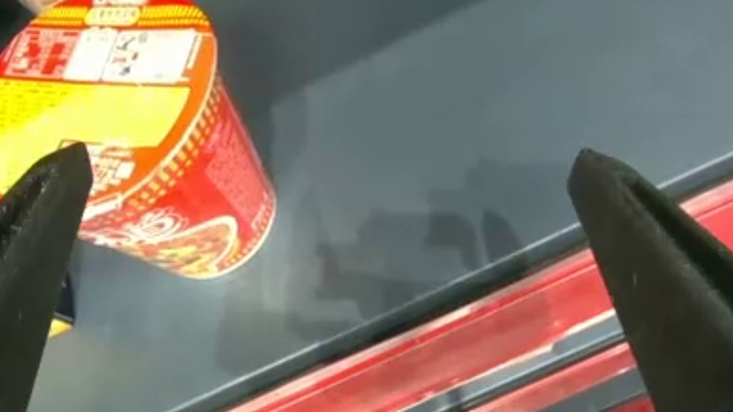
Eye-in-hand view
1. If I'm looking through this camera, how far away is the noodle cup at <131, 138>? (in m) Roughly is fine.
0.18 meters
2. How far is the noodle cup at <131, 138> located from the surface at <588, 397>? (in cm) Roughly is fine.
66 centimeters
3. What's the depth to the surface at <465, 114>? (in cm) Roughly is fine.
29 centimeters
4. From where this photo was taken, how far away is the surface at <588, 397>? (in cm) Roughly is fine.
71 centimeters
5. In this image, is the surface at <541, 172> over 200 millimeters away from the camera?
yes
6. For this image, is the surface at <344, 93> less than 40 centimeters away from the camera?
yes
